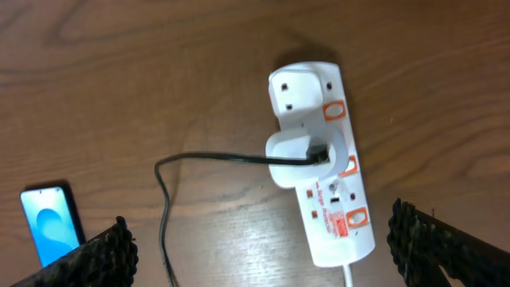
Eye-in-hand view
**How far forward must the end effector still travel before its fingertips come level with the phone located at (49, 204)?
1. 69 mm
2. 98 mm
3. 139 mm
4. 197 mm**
4

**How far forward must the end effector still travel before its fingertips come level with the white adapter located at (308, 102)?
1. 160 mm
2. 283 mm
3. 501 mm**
1

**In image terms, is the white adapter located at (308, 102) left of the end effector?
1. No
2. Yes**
1

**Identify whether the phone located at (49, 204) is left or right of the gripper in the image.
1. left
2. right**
1

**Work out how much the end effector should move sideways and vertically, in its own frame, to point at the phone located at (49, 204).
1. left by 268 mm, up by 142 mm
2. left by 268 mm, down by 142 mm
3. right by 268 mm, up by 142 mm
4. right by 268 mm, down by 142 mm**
2

